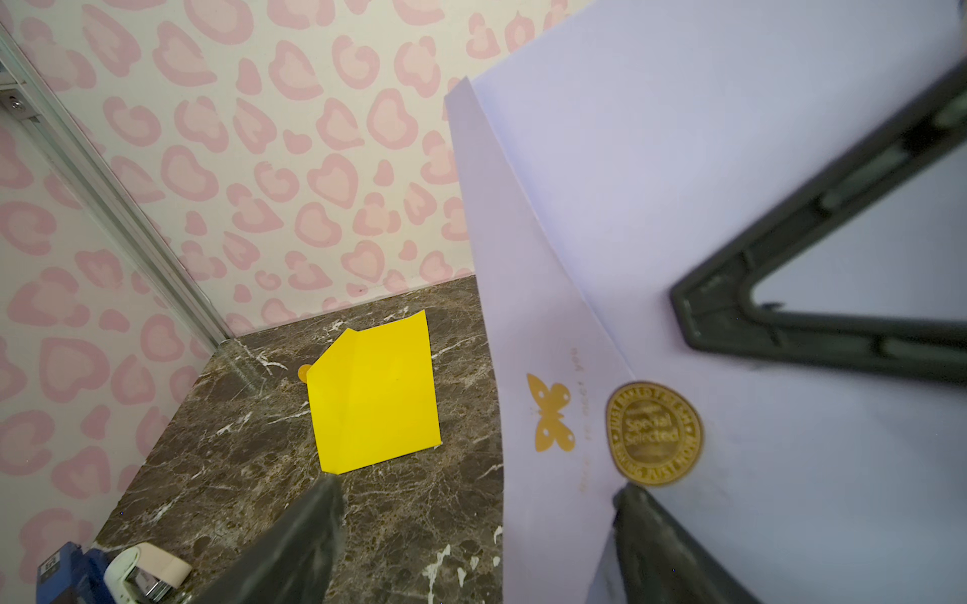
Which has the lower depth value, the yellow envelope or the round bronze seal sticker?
The round bronze seal sticker
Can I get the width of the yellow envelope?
14.3 cm
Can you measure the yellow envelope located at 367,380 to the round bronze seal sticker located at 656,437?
41.2 cm
